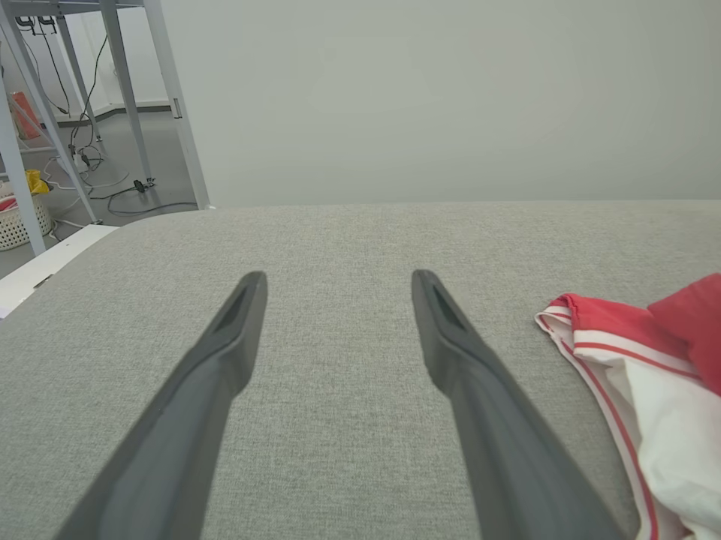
(1) What's the camera depth reading for the basket located at [1, 217]?
A: 159.2 cm
B: 105.4 cm
Solution: B
(2) For this image, determine the depth of the spot at [369, 239].
A: 37.9 cm
B: 23.6 cm
Solution: A
(3) does the spot at [277, 189] sit further than 200 cm away from the lens
A: Yes
B: No
Solution: B
(4) Depth of the spot at [377, 109] from the viewer?
A: 61.6 cm
B: 37.8 cm
Solution: A
